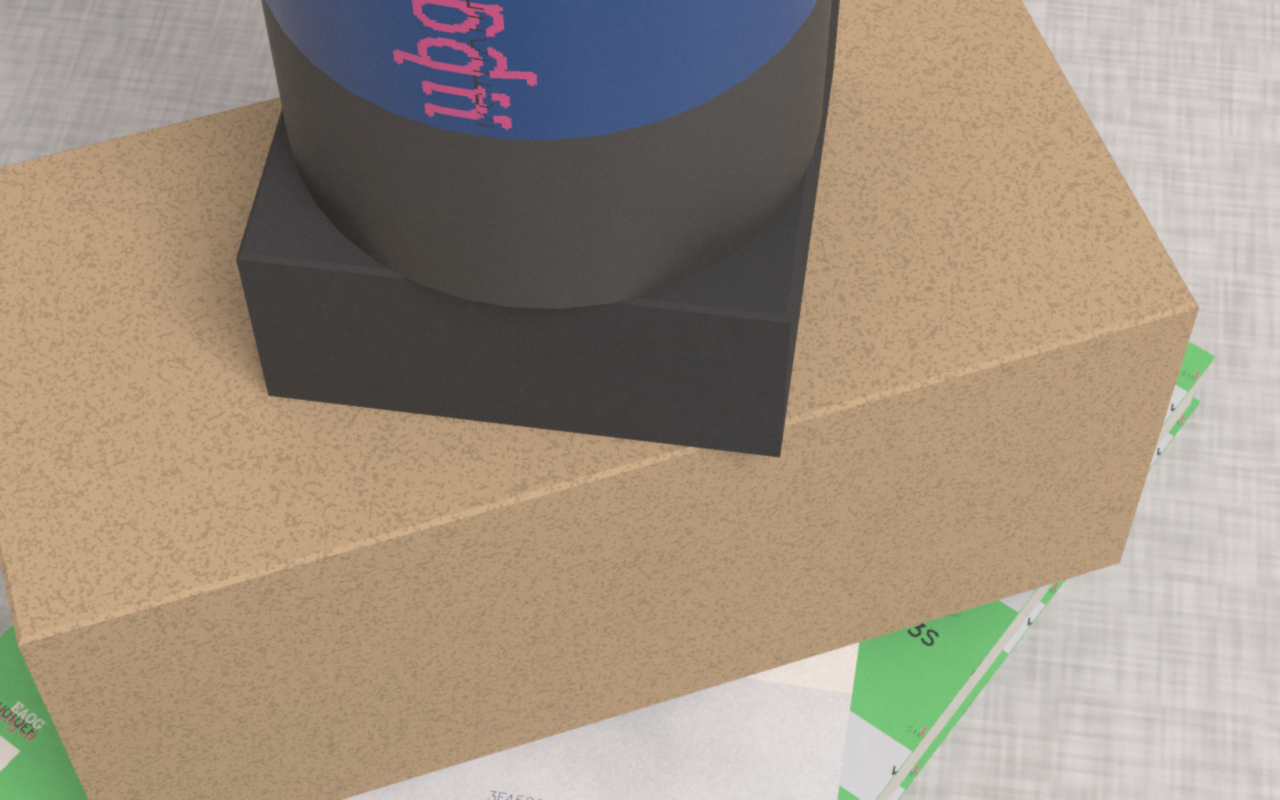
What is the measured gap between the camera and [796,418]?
1.342 feet

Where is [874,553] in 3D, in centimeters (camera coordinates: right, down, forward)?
(4.4, 2.9, 45.6)

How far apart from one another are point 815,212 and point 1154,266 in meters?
0.06

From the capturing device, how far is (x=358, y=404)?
0.41m

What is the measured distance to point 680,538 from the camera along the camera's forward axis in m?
0.43

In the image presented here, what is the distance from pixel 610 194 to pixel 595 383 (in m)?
0.05

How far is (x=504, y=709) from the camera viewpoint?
45.8 centimetres

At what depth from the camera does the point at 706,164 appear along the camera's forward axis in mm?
355

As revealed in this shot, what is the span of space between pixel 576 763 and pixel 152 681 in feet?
0.32

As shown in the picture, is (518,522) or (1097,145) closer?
(518,522)

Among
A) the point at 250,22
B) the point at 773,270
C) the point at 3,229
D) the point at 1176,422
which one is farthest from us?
the point at 250,22

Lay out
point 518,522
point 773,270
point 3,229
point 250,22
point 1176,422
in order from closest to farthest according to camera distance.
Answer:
point 773,270 → point 518,522 → point 3,229 → point 1176,422 → point 250,22

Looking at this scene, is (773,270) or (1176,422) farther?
(1176,422)

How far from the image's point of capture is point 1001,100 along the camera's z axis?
448 millimetres

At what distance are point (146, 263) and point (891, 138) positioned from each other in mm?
136

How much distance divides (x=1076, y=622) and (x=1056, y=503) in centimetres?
6.8

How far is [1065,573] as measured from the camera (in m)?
0.49

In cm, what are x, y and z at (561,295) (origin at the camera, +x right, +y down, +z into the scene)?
(-1.2, -1.6, 37.0)

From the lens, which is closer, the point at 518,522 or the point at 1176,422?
the point at 518,522

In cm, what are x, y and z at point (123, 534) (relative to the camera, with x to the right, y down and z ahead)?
(-8.5, 2.2, 39.7)

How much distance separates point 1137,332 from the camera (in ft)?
1.39

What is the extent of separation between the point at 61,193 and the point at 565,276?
0.390 feet

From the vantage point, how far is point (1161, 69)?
614mm
